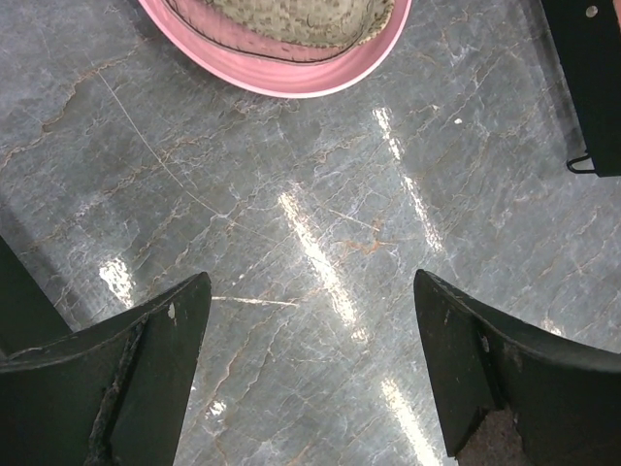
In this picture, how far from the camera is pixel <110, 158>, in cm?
In camera coordinates, pixel <110, 158> has a depth of 23.4 cm.
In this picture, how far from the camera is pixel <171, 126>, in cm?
The camera is separated from pixel <171, 126> by 24.6 cm.
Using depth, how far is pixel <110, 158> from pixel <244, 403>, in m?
Pixel <110, 158> and pixel <244, 403> are 0.194 m apart.
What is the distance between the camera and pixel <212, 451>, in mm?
In camera coordinates, pixel <212, 451> has a depth of 276 mm.
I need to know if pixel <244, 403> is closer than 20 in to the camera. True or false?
True.
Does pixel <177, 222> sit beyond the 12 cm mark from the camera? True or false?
True.
